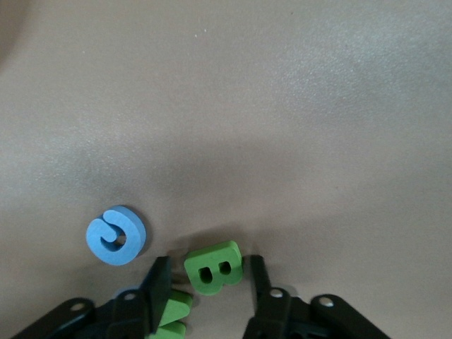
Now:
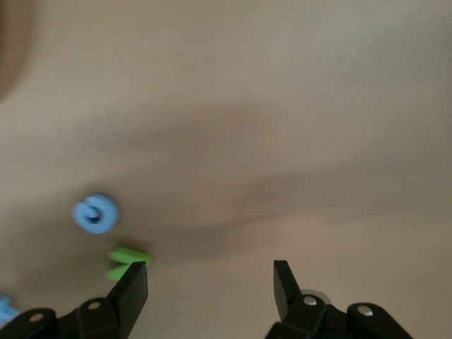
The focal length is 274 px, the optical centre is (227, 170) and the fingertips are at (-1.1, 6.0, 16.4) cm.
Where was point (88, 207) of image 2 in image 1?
[105, 226]
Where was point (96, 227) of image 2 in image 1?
[117, 256]
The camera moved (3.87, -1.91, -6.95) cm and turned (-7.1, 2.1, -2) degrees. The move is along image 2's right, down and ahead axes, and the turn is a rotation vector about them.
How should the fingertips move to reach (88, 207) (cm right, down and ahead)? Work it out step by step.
In image 1: (105, 226)
Lens distortion: small
Corrected for the turn = (105, 226) rotated by (7.1, -2.1, 2) degrees = (94, 188)
Parallax in y = 188 - 207 = -19 px
Pixels from centre = 188 - 170 = 18 px
Depth = (focal length * move down - pixels from centre * move ahead) / parallax = (274 * (-1.91) - 18 * (-6.95)) / (-19) = (-523.34 - (-125.1)) / (-19) = -398.24 / (-19) = 21.0 cm
Right of the camera = (x - centre x) * depth / focal length = (88 - 227) * 21.0 / 274 = -10.7 cm
Down from the camera = (y - centre y) * depth / focal length = (207 - 170) * 21.0 / 274 = 2.8 cm
Offset = (right, down, depth) - fingertips = (-10.7, 2.8, 21.0) - (-1.1, 6.0, 16.4) = (-9.6, -3.2, 4.6) cm
If I closed now, would that point be between the fingertips? no
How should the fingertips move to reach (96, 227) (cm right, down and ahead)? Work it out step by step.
In image 1: (117, 256)
Lens distortion: small
Corrected for the turn = (117, 256) rotated by (7.1, -2.1, 2) degrees = (106, 217)
Parallax in x = 106 - 96 = 10 px
Pixels from centre = 106 - 227 = -121 px
Depth = (focal length * move right - pixels from centre * move ahead) / parallax = (274 * 3.87 - (-121) * (-6.95)) / 10 = (1060.38 - 840.95) / 10 = 219.43 / 10 = 21.9 cm
Right of the camera = (x - centre x) * depth / focal length = (96 - 227) * 21.9 / 274 = -10.5 cm
Down from the camera = (y - centre y) * depth / focal length = (227 - 170) * 21.9 / 274 = 4.6 cm
Offset = (right, down, depth) - fingertips = (-10.5, 4.6, 21.9) - (-1.1, 6.0, 16.4) = (-9.4, -1.4, 5.5) cm
If I closed now, would that point be between the fingertips? no
